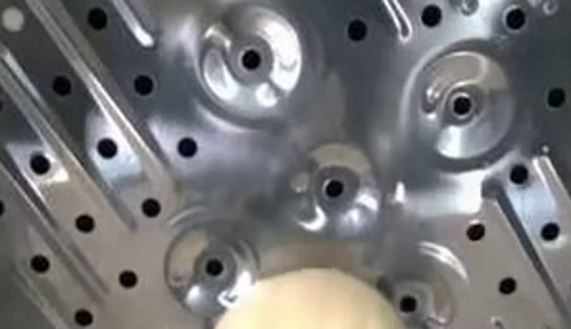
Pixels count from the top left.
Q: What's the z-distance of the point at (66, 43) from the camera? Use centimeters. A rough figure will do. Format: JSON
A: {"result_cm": 21}
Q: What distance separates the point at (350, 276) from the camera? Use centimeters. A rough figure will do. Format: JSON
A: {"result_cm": 22}
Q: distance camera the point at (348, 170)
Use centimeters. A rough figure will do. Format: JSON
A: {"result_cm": 22}
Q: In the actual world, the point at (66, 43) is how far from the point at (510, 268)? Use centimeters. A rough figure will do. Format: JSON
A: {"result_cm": 17}
